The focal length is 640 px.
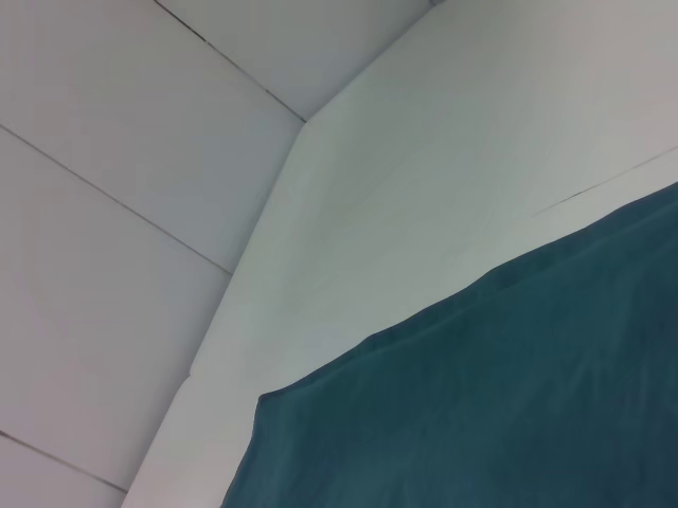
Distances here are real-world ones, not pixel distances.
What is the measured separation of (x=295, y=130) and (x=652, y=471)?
107.6 centimetres

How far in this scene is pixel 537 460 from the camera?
356 mm

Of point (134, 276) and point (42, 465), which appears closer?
point (42, 465)

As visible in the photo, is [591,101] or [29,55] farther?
[29,55]

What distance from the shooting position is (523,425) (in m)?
0.379

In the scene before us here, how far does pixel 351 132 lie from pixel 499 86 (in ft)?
1.225

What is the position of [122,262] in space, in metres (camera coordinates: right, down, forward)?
(-0.348, 0.010, 1.005)

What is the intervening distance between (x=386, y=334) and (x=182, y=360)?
538 mm

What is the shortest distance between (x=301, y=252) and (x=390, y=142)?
0.193 m

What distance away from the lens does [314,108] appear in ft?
4.156

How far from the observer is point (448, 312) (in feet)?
1.674

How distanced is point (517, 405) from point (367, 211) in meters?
0.420

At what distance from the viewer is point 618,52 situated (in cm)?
53.0

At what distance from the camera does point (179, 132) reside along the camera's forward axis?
1127mm

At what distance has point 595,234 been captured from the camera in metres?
0.424

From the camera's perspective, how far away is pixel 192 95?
45.68 inches

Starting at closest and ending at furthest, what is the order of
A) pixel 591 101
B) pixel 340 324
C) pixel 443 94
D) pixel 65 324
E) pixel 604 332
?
pixel 604 332 < pixel 591 101 < pixel 340 324 < pixel 443 94 < pixel 65 324

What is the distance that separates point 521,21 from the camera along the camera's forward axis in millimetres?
729

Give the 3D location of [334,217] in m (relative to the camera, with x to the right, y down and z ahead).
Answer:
(-0.016, -0.052, 0.859)

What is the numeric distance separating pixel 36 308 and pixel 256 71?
0.590m

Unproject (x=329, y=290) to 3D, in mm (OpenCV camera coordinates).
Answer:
(-18, 39, 731)

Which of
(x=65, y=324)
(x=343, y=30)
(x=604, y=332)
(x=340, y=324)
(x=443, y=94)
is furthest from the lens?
(x=343, y=30)

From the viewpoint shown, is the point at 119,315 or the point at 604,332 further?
the point at 119,315
